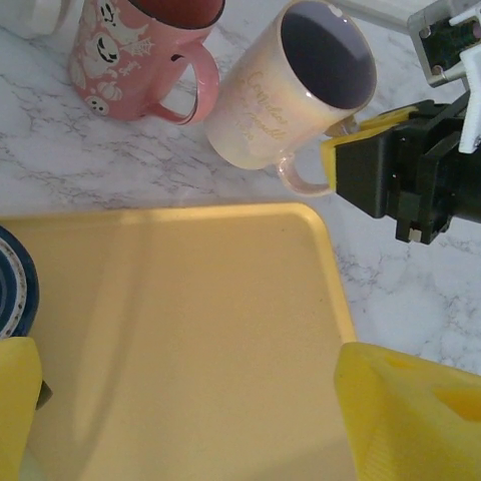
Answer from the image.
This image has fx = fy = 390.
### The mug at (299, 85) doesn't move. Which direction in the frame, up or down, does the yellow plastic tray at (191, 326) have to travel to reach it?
up

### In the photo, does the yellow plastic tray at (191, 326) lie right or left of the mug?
left

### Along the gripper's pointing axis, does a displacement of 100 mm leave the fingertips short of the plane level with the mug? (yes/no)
yes

